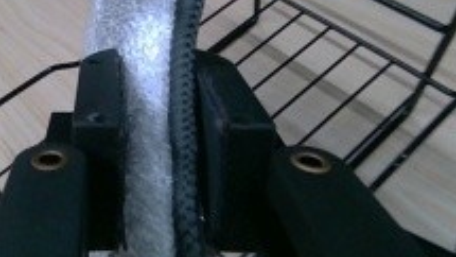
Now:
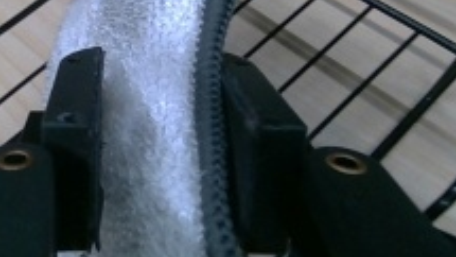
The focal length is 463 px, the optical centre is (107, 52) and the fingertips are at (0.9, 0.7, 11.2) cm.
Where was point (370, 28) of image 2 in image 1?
[357, 59]
